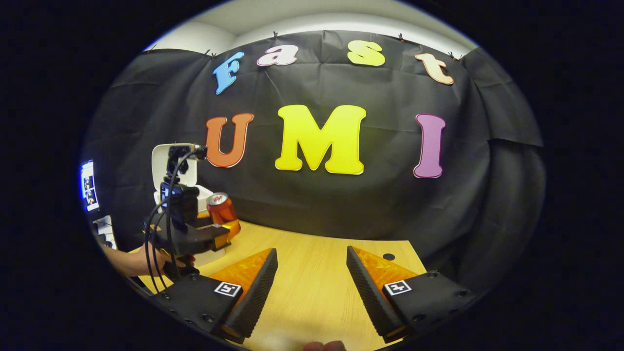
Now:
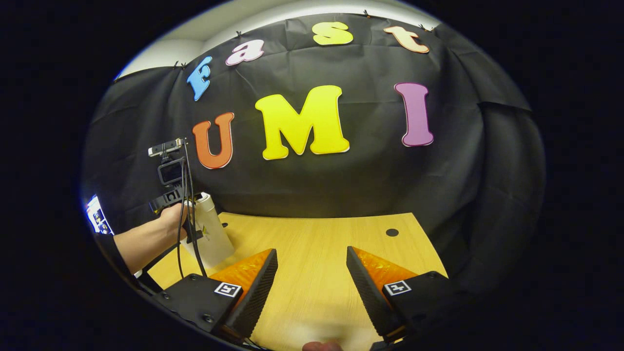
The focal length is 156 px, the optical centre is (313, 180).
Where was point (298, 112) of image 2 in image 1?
[320, 127]
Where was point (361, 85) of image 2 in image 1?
[385, 110]
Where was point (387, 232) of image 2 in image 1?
[384, 256]
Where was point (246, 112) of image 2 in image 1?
[267, 117]
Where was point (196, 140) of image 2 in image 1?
[208, 134]
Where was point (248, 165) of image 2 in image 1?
[257, 171]
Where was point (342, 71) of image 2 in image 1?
[369, 93]
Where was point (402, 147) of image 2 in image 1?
[412, 177]
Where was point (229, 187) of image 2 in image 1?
[231, 189]
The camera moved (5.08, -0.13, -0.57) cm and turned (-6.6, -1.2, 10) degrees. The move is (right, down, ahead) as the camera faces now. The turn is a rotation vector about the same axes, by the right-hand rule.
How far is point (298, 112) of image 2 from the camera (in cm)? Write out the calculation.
Match in image 1: (320, 127)
Lens distortion: too large to triangulate
Depth by eye ≈ 55.7 cm
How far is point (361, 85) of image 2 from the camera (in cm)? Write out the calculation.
Match in image 1: (385, 110)
Lens distortion: too large to triangulate
Depth by eye ≈ 48.0 cm
